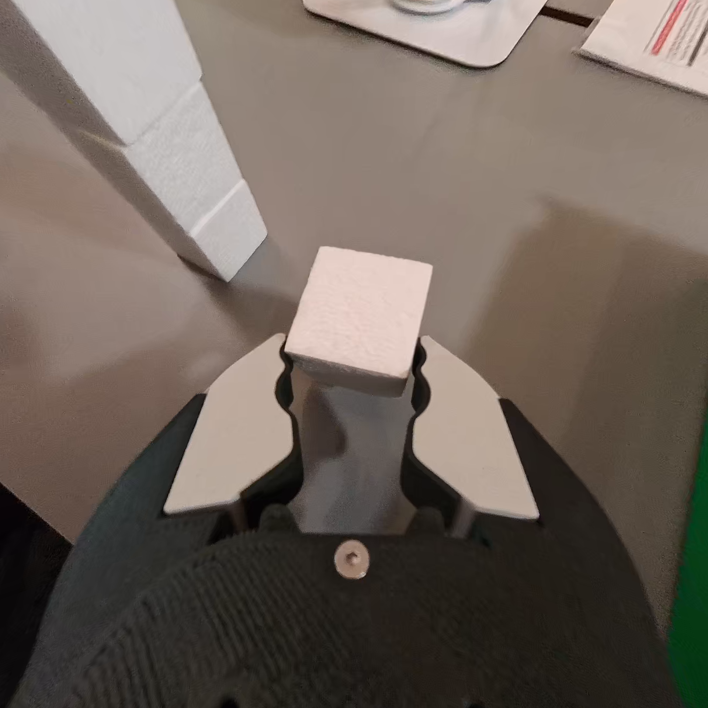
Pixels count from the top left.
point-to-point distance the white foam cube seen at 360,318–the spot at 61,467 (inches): 8
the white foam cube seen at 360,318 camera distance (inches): 5
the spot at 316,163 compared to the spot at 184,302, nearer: spot at 184,302
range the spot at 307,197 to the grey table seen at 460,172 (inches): 5
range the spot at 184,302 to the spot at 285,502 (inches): 7
